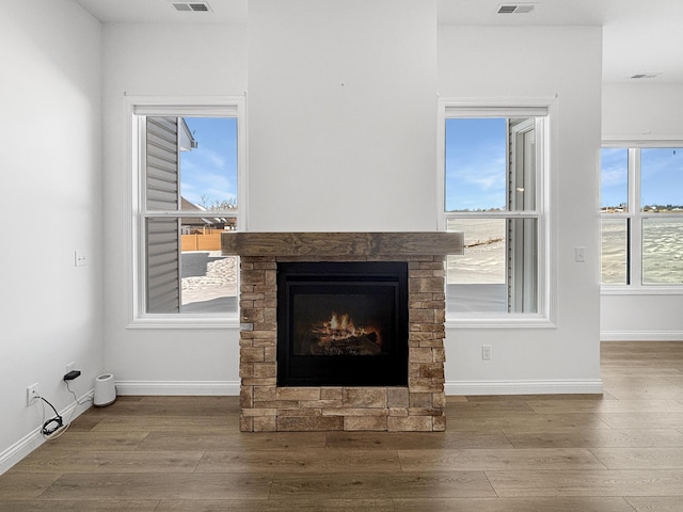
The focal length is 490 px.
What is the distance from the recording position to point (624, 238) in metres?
5.64

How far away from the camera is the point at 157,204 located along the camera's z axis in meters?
3.87

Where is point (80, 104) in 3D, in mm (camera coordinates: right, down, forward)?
(-1809, -1054, 3369)

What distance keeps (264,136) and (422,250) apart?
1251 millimetres

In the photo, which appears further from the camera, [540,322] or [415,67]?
[540,322]

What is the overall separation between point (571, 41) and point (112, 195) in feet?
12.1

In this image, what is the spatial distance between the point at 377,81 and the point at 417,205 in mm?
840

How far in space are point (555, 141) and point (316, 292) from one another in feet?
7.28

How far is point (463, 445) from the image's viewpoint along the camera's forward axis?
2846 millimetres

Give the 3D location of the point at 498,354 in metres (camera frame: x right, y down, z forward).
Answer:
(1.23, 0.77, 3.81)

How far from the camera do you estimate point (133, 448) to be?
9.24 feet

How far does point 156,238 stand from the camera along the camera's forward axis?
388 centimetres

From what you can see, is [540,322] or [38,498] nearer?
[38,498]

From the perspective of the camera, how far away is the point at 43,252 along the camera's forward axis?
2957 millimetres

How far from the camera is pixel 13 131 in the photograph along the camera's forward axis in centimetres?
269

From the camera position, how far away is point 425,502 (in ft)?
7.32

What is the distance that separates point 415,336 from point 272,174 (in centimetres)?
138

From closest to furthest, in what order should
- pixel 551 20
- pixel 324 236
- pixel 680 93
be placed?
pixel 324 236, pixel 551 20, pixel 680 93

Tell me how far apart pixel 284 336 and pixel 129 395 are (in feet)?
4.86

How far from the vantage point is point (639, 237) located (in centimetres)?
560

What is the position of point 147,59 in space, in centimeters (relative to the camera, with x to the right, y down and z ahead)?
(-146, -148, 365)

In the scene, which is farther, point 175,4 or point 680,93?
point 680,93

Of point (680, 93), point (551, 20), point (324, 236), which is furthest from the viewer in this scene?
point (680, 93)
